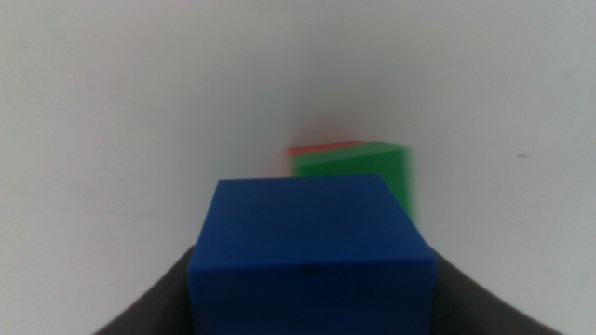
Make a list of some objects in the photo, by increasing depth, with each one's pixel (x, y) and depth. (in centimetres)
- green block: [389, 161]; 19.3 cm
- red block: [294, 151]; 27.5 cm

